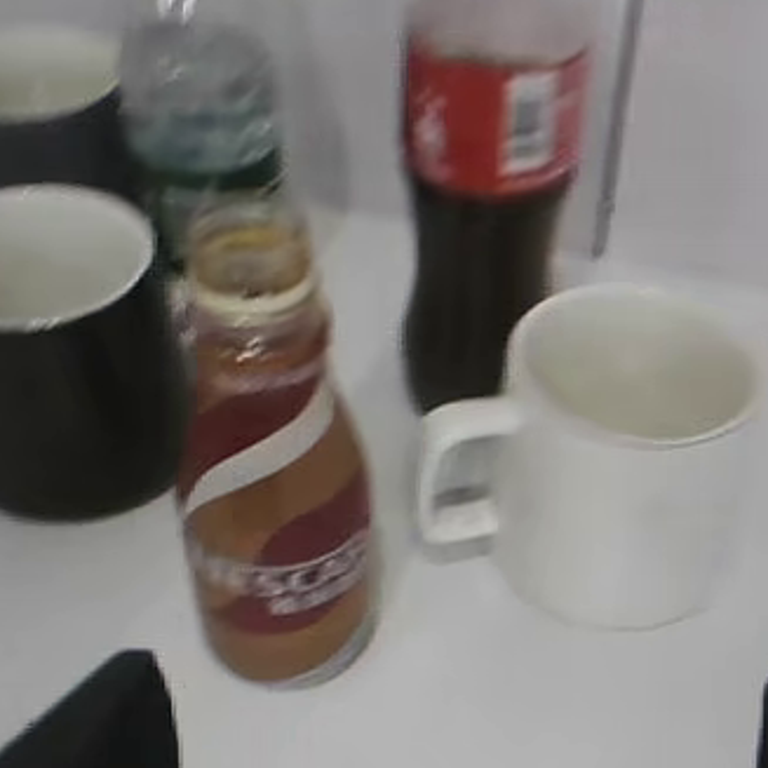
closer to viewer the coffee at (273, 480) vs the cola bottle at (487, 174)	coffee
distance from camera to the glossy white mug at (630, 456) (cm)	31
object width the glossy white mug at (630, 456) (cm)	9
